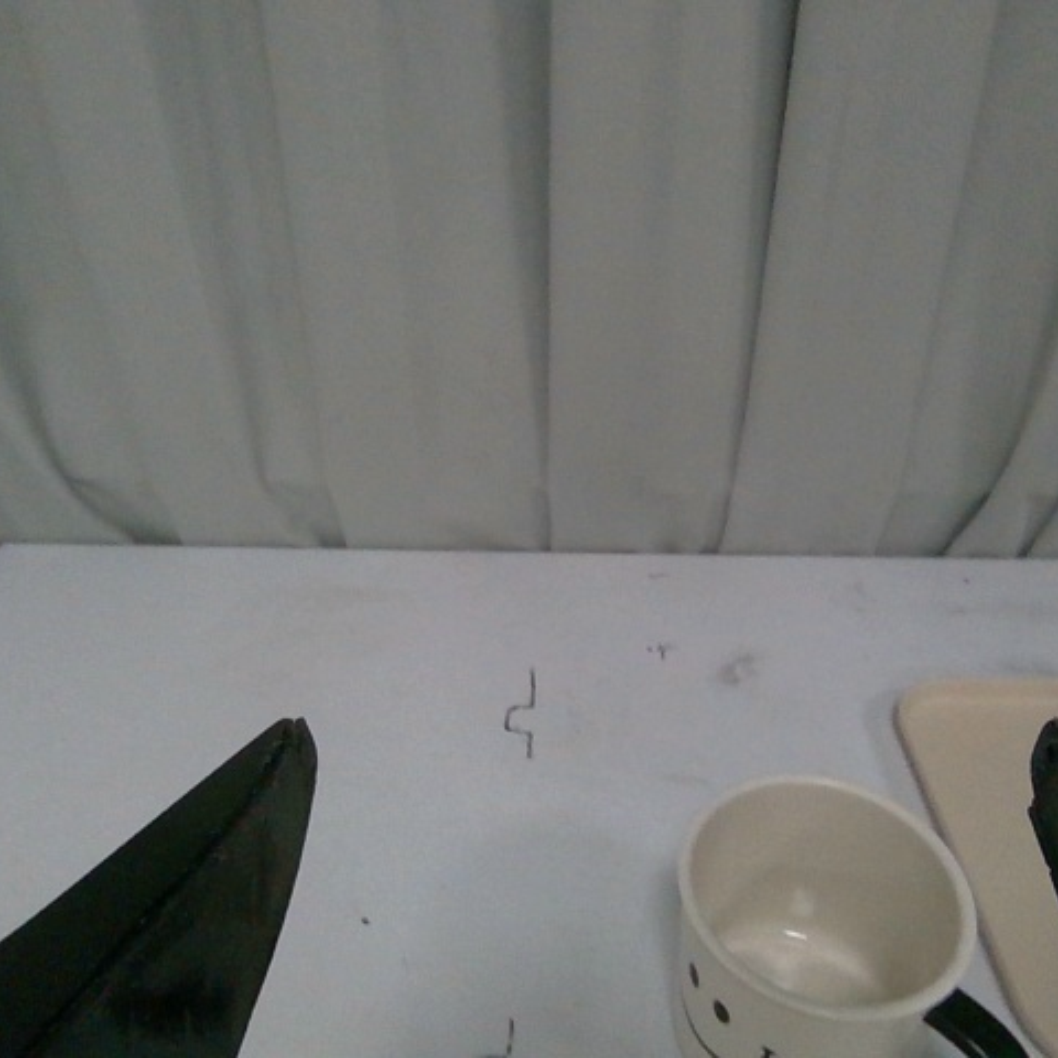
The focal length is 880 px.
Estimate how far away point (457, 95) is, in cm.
43.4
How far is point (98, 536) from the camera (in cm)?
61.1
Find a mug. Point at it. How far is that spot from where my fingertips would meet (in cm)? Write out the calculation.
Where the fingertips would meet: pixel (651, 727), depth ≈ 10.2 cm
Mug: pixel (818, 937), depth ≈ 36.1 cm
Forward = object depth - fingertip depth = 36.1 - 10.2 = 25.9 cm
Right of the fingertips ≈ 9.2 cm
Down from the fingertips ≈ 14.2 cm
Straight-line distance = √(forward² + right² + down²) = √(25.9² + 9.2² + 14.2²) = 30.9 cm
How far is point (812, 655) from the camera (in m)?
0.521
